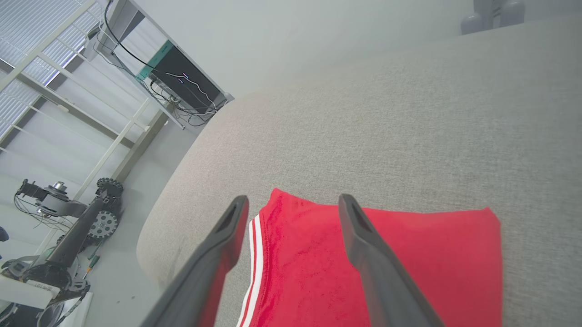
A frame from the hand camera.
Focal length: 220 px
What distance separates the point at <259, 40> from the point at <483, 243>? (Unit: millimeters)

Approx. 798 mm.

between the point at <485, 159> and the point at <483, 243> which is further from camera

The point at <485, 159>.

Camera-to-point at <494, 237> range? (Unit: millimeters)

Approx. 147 mm.

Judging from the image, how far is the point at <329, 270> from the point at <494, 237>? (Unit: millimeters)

Approx. 121 mm.

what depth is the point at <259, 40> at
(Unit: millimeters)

Approx. 749 mm.

